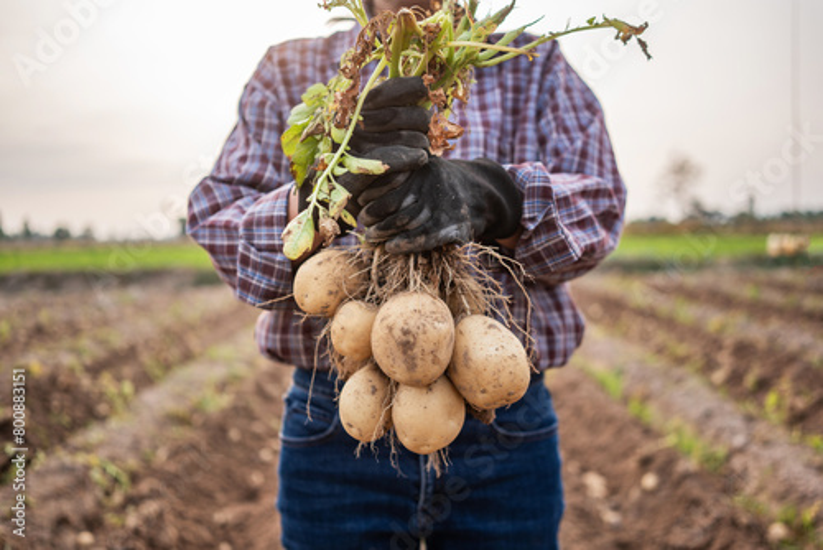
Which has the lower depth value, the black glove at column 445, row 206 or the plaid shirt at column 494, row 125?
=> The black glove.
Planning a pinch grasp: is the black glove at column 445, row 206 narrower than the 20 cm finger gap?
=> Yep.
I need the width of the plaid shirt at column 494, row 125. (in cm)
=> ~58.2 cm.
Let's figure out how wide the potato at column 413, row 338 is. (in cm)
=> ~8.2 cm.
